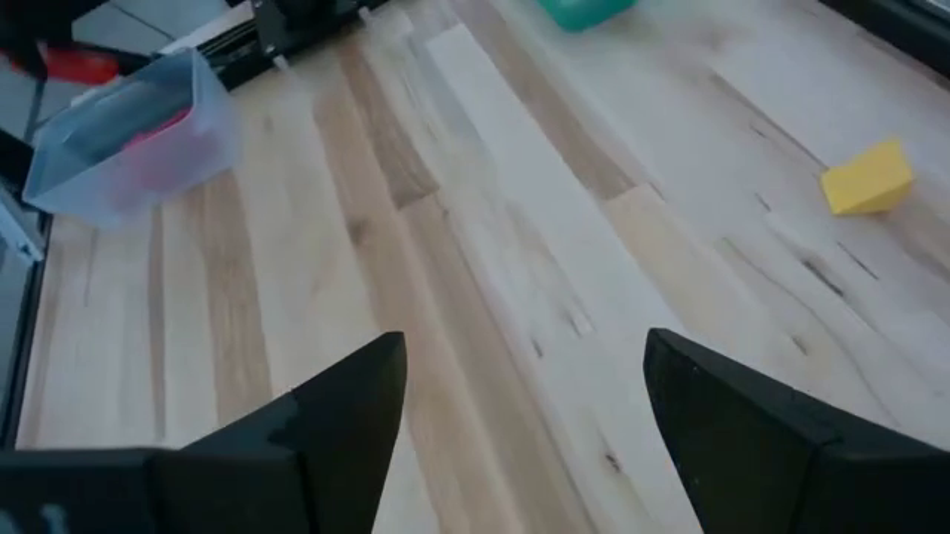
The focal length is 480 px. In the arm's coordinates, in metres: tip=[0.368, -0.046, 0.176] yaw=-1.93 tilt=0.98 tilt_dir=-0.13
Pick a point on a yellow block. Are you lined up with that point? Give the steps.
Yellow block: pixel (866, 186)
Where the gripper would land if lowered straight down: (606, 485)
Gap right in the image ≈ 0.165 m
Gap up in the image ≈ 0.145 m
Image right, in the arm's axes = (cos(yaw), sin(yaw)) = (cos(-1.93), sin(-1.93)) = (-0.352, -0.936)
Image up, in the arm's axes = (-sin(yaw), cos(yaw)) = (0.936, -0.352)
Move = gap right × image right + gap up × image up = 0.165 × (-0.352, -0.936) + 0.145 × (0.936, -0.352) = (0.078, -0.205) m
New position = tip + move = (0.368, -0.046) + (0.078, -0.205) = (0.446, -0.251) m
Length of the move = √(0.078² + (-0.205)²) = 0.219 m
Lined up (within 0.02 m)? 0.219 ≥ 0.02, so no
